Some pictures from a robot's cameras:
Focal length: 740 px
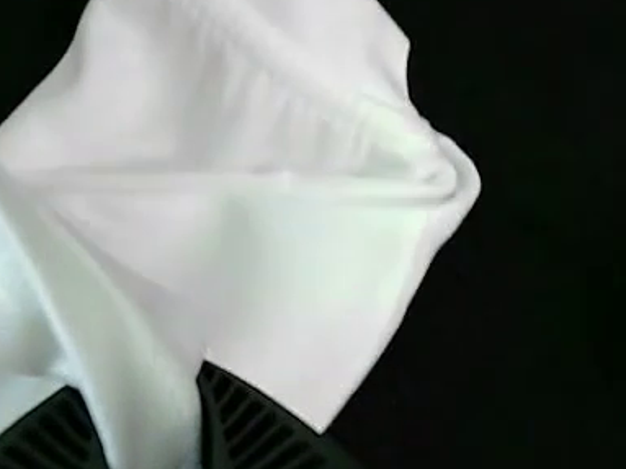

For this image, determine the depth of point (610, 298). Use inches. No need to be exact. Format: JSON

{"answer_in": 7}

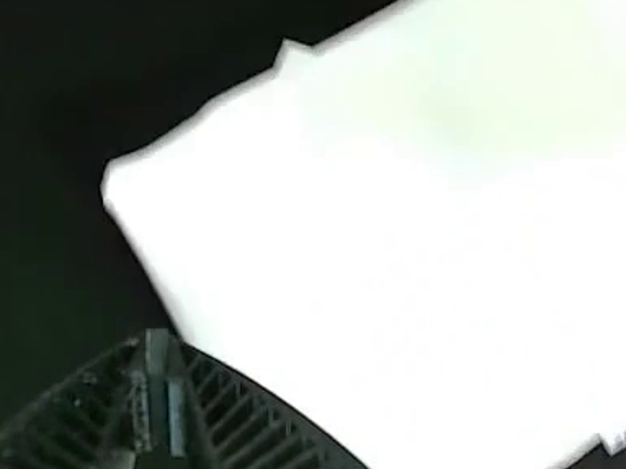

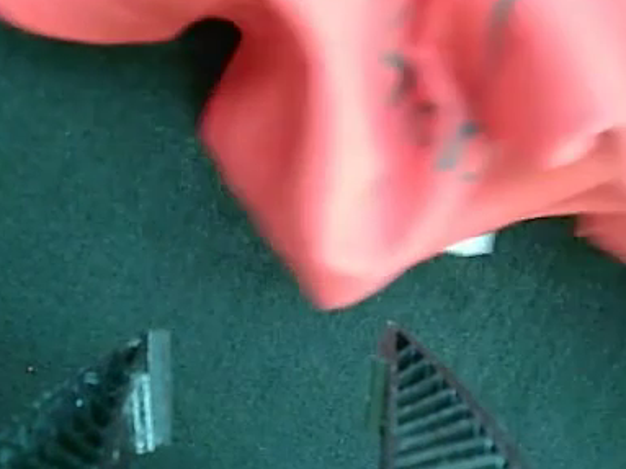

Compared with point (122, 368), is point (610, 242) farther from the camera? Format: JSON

{"answer": true}

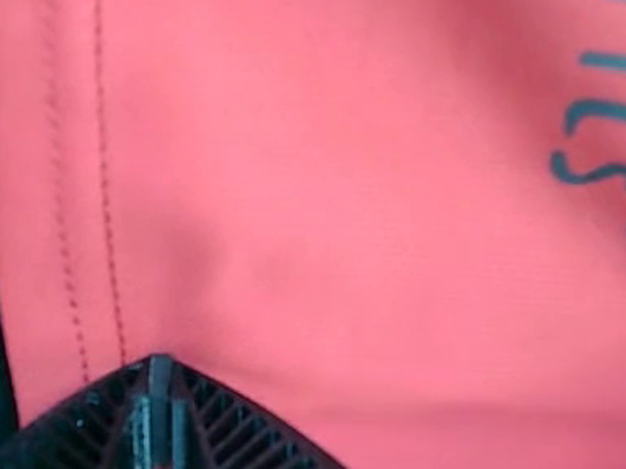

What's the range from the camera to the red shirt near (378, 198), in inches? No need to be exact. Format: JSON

{"answer_in": 5}

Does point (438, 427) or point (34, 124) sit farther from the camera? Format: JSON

{"answer": "point (438, 427)"}

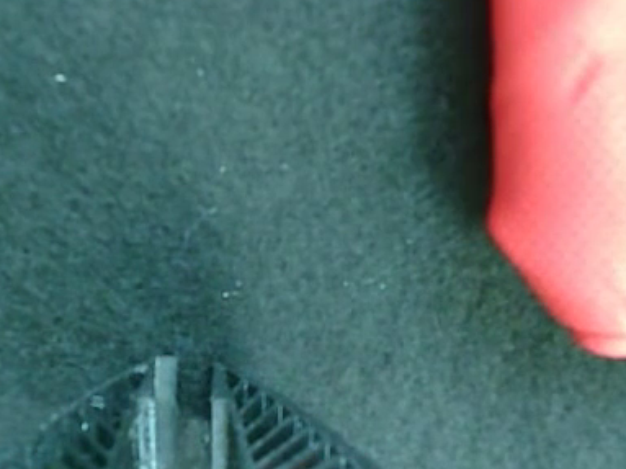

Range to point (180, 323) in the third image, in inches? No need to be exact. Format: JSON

{"answer_in": 8}

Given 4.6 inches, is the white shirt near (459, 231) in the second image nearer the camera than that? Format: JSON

{"answer": false}

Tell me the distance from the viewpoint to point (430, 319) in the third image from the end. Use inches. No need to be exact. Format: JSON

{"answer_in": 8}

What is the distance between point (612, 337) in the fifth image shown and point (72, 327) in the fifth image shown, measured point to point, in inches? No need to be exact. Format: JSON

{"answer_in": 4}

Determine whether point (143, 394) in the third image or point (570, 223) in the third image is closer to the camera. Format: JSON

{"answer": "point (143, 394) in the third image"}

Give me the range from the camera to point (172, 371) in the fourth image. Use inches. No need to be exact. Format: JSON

{"answer_in": 5}

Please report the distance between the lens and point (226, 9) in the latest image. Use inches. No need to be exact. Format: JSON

{"answer_in": 6}

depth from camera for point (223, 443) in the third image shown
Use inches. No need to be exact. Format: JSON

{"answer_in": 8}

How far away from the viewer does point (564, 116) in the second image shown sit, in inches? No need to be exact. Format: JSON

{"answer_in": 10}

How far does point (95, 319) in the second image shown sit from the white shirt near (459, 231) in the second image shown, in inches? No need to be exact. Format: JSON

{"answer_in": 5}

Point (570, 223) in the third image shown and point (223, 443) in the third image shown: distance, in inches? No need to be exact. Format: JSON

{"answer_in": 4}

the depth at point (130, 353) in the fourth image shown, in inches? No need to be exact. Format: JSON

{"answer_in": 5}

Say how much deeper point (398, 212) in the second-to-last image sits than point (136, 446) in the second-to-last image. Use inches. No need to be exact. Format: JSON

{"answer_in": 1}

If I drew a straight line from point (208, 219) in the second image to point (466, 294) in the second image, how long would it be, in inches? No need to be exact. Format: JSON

{"answer_in": 4}

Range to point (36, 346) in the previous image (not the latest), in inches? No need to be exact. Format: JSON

{"answer_in": 5}

